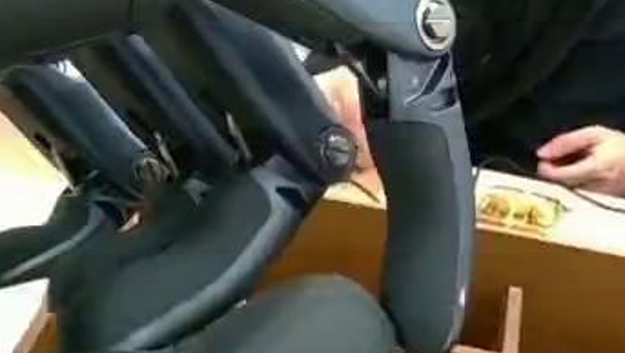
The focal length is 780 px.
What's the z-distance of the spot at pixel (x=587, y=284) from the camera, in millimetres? 181
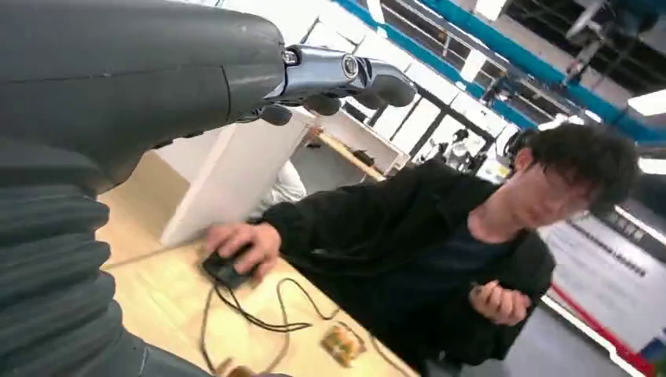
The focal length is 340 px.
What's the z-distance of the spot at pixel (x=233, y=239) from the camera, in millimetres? 479
